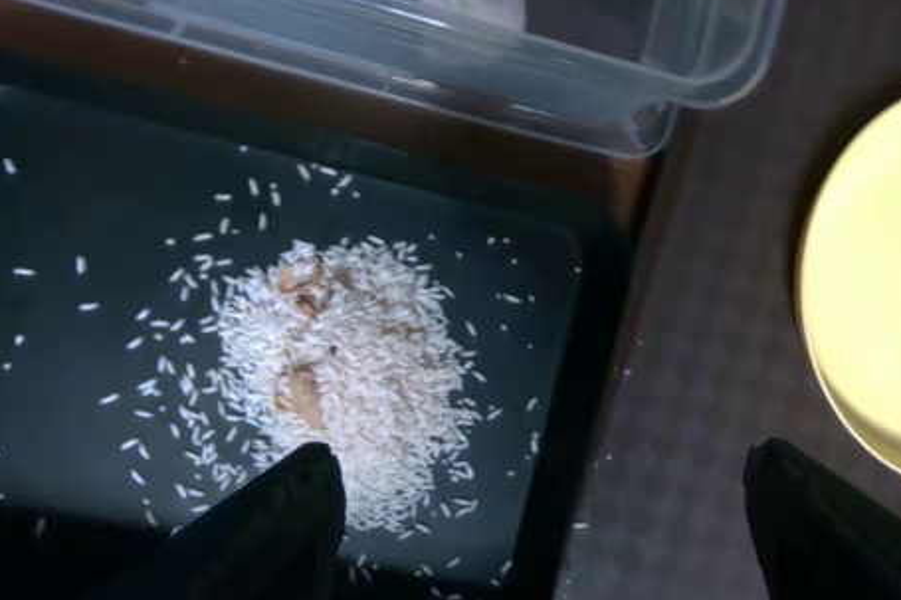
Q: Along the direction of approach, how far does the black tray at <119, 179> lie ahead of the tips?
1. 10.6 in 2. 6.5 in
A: 2.
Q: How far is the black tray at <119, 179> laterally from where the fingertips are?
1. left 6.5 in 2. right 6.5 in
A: 1.
